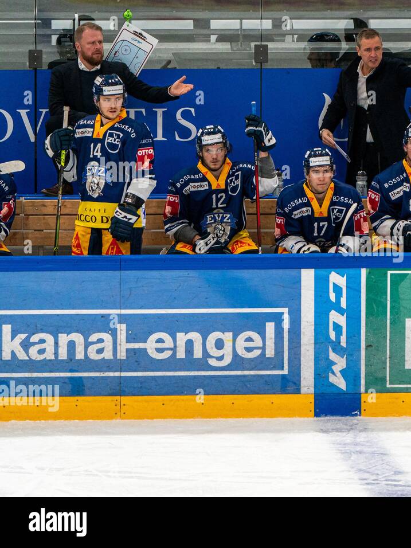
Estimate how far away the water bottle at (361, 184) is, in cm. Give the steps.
Opposite edges: (362, 170), (362, 198)
Actual size ≈ 25.7 cm
Size in the image = 198 - 170 = 28 px
Focal length ≈ 2110 px
Depth = focal length × actual size / size in the image = 2110 × 25.7 / 28 = 1936.7 cm
